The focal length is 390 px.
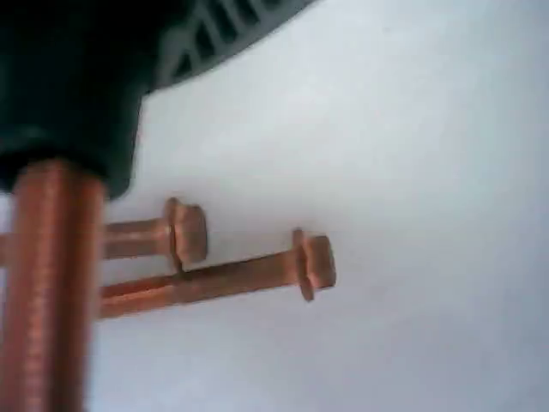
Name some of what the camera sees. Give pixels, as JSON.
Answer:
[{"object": "copper shank", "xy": [47, 292]}]

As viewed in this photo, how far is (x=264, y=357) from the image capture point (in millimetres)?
189
